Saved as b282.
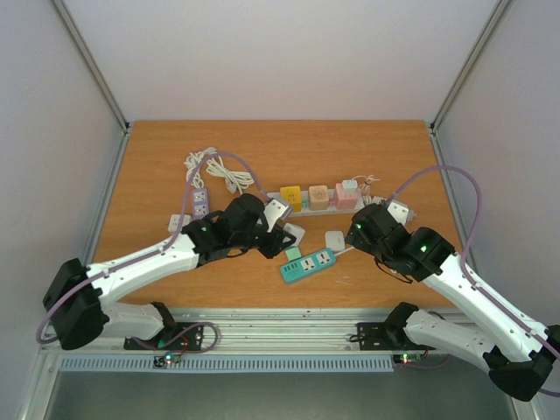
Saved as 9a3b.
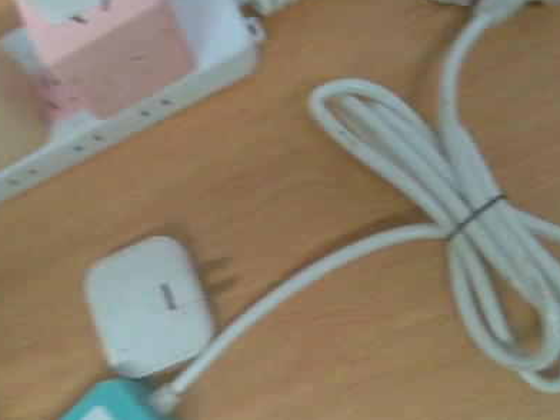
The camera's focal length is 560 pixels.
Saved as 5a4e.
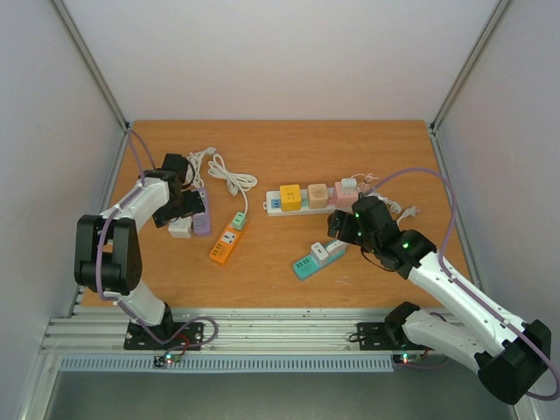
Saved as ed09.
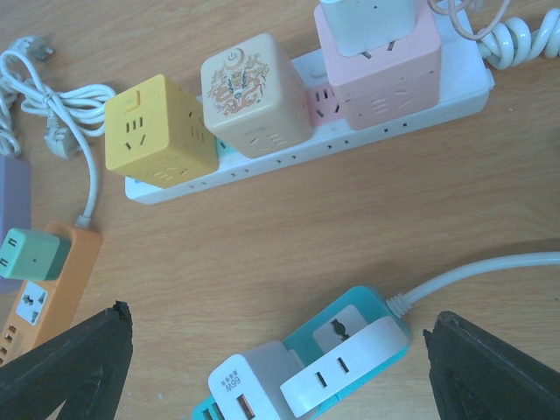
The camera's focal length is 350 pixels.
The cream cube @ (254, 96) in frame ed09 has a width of 7.2 cm.
